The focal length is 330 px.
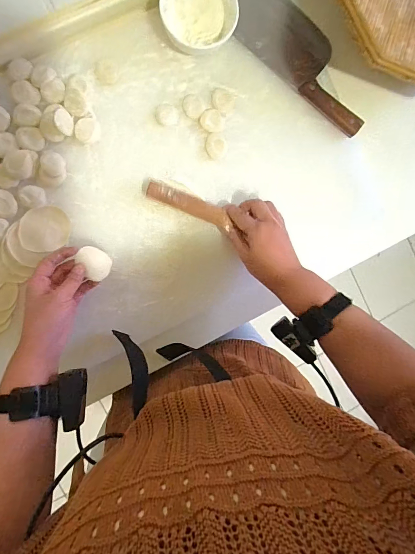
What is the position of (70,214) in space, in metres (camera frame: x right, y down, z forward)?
(-0.218, -0.101, 0.501)

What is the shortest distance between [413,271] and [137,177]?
56.65 inches

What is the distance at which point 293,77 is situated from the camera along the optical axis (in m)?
0.52

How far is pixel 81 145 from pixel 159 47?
0.669ft

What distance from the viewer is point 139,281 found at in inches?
21.00

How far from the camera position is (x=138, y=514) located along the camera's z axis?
0.776ft

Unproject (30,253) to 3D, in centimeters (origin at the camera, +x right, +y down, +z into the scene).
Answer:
(-28.2, -3.9, 50.2)

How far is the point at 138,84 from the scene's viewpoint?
1.639 feet

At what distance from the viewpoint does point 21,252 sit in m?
0.50

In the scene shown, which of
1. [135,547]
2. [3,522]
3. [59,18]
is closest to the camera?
[135,547]

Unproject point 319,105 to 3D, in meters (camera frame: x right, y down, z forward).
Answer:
(0.186, -0.289, 0.537)

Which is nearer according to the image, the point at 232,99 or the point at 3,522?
the point at 3,522

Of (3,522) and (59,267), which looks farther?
(59,267)

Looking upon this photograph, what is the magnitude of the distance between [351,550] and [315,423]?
9.2 cm

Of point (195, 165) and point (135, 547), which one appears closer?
point (135, 547)

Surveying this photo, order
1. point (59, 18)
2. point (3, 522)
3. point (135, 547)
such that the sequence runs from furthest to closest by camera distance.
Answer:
point (59, 18) > point (3, 522) > point (135, 547)

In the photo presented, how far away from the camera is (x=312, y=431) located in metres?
0.28

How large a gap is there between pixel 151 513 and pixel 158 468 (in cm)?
3.9

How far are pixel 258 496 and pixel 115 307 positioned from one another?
1.209ft

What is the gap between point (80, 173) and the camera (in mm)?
497

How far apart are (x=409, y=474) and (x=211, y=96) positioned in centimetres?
52.1

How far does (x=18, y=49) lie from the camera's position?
1.504ft

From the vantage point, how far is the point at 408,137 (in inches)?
24.18
